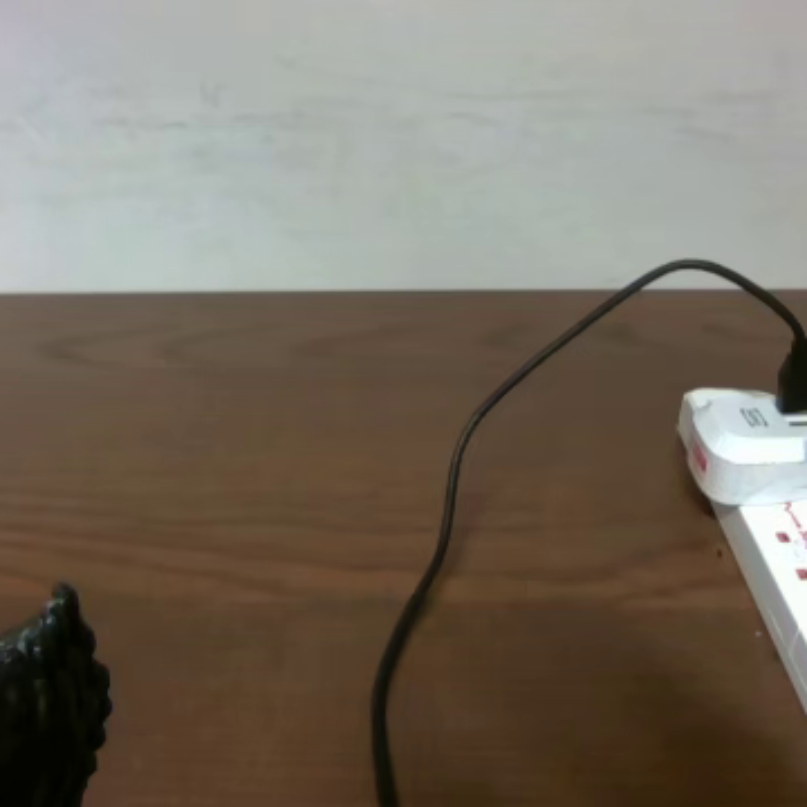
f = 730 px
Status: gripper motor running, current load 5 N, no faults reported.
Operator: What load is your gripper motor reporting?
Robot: 5 N
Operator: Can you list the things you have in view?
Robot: I can see a black cable, a white plug adapter, a white power strip, a brown wooden surface, a pale wall and a dark, bumpy object at the edge.
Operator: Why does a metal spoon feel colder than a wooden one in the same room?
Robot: Metal conducts heat away from your hand faster than wood does.
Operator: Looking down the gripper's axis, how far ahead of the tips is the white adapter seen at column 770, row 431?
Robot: Approx. 0.218 m
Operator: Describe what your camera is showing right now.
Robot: A black cable curves across a brown wooden surface from a white adapter on a power strip, with a pale wall behind and a dark, bumpy object in the lower left corner.
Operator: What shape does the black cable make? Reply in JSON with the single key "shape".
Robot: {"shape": "curved"}
